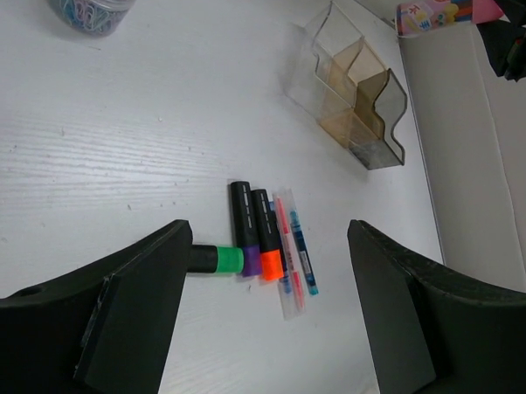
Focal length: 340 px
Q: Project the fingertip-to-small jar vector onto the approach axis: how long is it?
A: Around 203 millimeters forward.
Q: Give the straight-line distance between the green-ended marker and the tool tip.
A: About 192 millimeters from the green-ended marker.
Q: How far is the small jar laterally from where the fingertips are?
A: For the small jar: 144 millimeters left.
